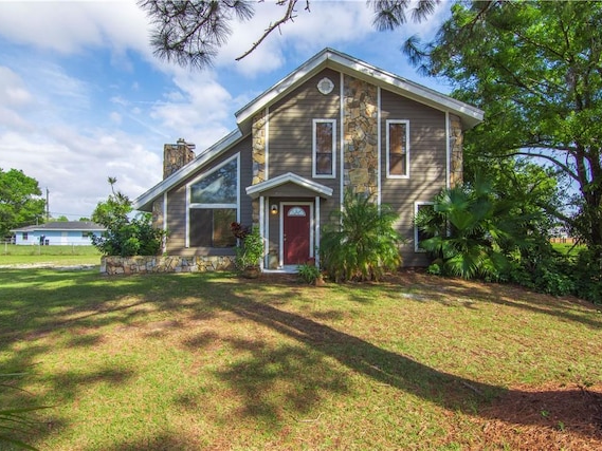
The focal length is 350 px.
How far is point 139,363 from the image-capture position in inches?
156

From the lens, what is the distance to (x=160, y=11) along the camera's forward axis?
5.09 m

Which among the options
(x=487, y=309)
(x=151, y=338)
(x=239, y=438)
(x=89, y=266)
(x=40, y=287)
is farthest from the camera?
(x=89, y=266)

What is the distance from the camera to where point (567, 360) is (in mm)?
4152

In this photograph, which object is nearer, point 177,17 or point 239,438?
point 239,438

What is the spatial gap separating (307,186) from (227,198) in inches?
118

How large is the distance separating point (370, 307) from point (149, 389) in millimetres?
3991

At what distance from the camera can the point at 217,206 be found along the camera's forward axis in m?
11.9

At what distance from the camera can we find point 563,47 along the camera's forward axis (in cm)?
967

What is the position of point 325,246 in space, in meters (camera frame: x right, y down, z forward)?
(0.62, 0.54, 8.95)

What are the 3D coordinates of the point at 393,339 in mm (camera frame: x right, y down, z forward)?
(1240, 1540, 4771)

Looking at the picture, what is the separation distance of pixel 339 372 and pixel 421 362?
1002 millimetres

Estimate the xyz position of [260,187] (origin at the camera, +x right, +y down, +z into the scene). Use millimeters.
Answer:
(-1192, -1130, 10468)

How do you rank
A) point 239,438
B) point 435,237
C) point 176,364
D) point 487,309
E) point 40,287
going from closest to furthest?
point 239,438 → point 176,364 → point 487,309 → point 40,287 → point 435,237

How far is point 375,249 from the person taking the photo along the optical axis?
8631 mm

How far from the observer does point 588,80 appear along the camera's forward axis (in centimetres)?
921

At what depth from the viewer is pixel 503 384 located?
3529 mm

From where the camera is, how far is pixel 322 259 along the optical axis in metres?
9.56

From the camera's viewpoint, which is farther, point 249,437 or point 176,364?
point 176,364

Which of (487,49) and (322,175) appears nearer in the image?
(487,49)

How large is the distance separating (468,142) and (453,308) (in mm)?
8772

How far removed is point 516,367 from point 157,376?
12.9 feet

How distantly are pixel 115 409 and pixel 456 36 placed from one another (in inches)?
292
